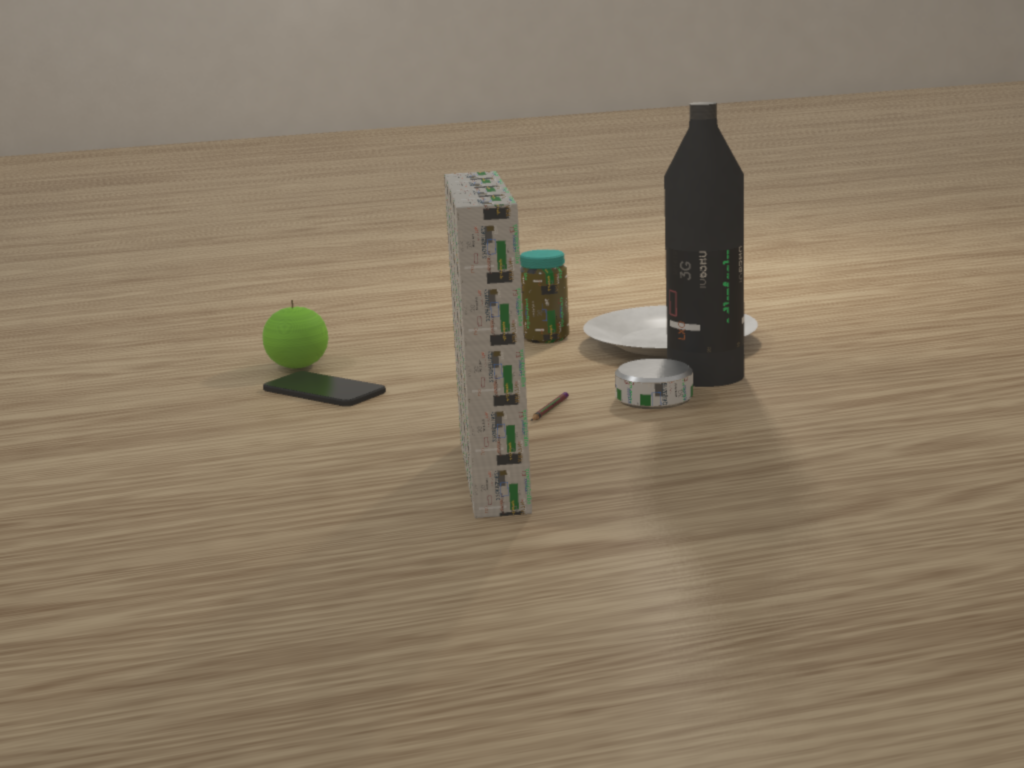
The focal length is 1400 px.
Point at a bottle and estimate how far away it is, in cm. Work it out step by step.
Position in the image: (705, 253)
Endpoints: (704, 102), (704, 386)
Apparent size = 386 - 102 = 284 px
True size ≈ 31.3 cm
Distance = focal length * true size / apparent size = 1400 * 31.3 / 284 = 154.3 cm
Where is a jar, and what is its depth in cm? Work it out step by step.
Position in the image: (544, 296)
Endpoints: (542, 249), (547, 343)
Apparent size = sqrt((547 - 542)^2 + (343 - 249)^2) = 94 px
True size ≈ 11.9 cm
Distance = focal length * true size / apparent size = 1400 * 11.9 / 94 = 177.2 cm
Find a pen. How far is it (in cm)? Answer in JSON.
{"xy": [550, 406], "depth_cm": 151.7}
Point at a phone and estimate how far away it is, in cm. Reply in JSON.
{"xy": [324, 388], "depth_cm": 161.8}
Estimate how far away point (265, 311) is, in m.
2.052
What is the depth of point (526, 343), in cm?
180.2
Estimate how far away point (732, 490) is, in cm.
126.6
